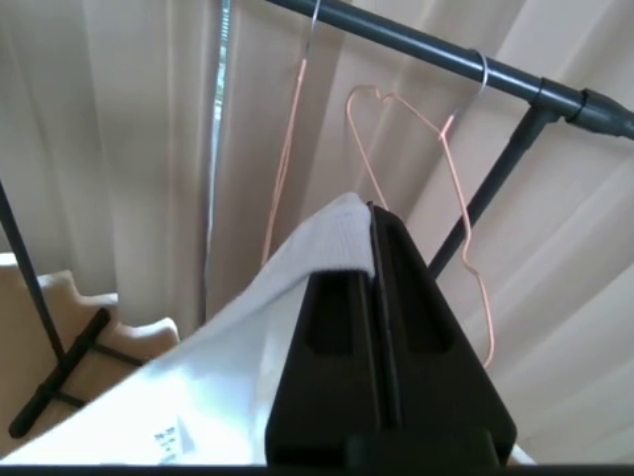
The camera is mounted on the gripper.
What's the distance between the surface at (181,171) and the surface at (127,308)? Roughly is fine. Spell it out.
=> sixty-one centimetres
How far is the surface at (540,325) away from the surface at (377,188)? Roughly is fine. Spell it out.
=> forty-eight centimetres
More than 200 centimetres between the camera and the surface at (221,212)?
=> no
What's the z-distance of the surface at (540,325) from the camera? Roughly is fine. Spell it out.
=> ninety centimetres
